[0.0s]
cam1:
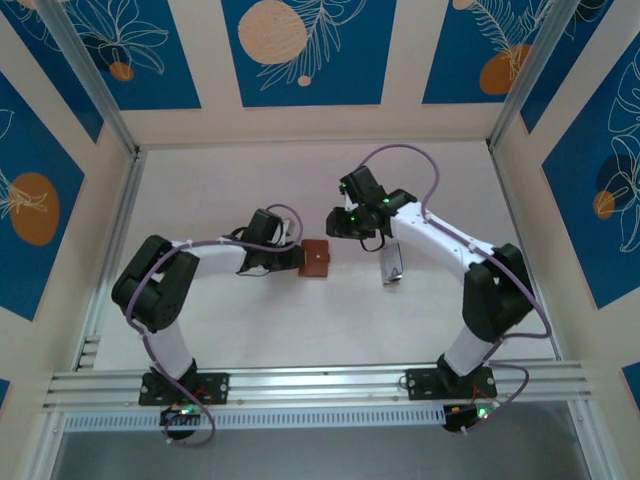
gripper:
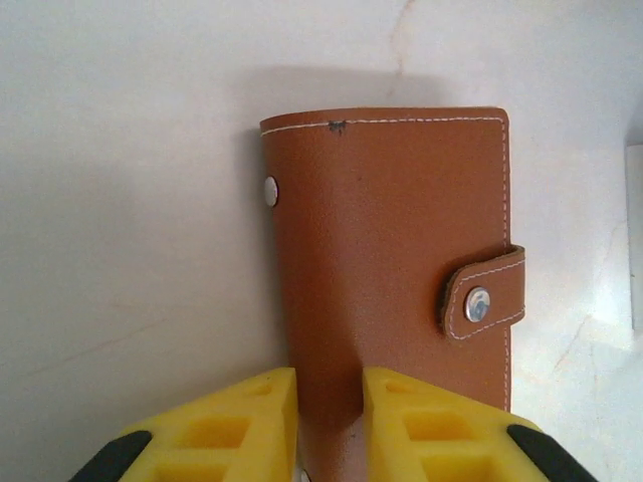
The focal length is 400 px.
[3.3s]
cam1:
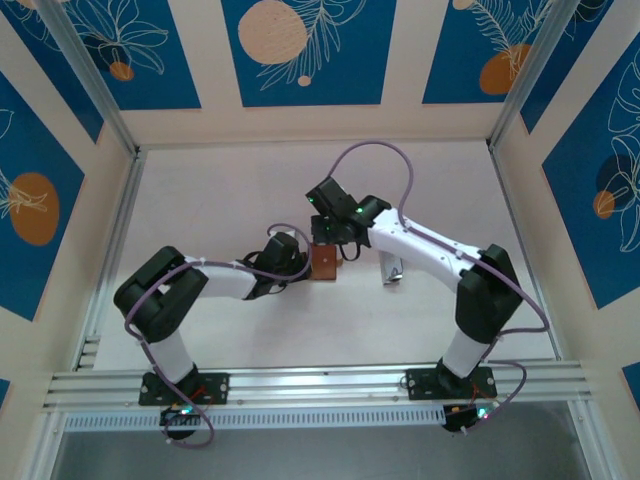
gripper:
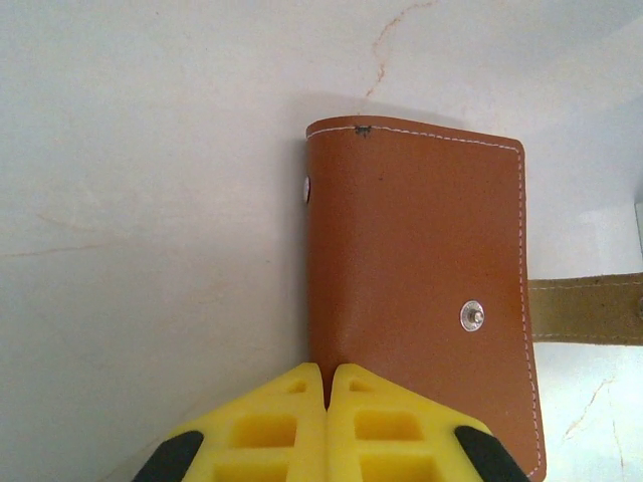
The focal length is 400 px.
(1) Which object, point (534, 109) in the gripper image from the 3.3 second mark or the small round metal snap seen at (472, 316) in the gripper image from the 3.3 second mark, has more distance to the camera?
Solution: point (534, 109) in the gripper image from the 3.3 second mark
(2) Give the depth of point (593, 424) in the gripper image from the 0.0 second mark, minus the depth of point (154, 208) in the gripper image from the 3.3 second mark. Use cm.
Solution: 12.4 cm
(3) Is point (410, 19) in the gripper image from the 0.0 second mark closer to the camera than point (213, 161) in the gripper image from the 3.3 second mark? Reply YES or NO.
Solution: NO
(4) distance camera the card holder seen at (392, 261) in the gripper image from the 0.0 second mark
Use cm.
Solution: 9.3 cm
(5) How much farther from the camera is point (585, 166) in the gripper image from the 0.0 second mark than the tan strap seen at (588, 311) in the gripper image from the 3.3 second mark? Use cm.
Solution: 7.3 cm
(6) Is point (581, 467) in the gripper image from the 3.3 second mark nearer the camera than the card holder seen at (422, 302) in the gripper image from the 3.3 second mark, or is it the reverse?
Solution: the card holder seen at (422, 302) in the gripper image from the 3.3 second mark
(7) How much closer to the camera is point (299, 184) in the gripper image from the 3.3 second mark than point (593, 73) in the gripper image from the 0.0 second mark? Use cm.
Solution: 8.4 cm
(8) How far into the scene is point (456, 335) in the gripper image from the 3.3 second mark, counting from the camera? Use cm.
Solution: 10.7 cm
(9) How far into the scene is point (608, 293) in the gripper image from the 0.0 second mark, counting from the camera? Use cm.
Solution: 20.7 cm
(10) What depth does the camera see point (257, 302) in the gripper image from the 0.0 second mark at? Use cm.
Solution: 9.5 cm
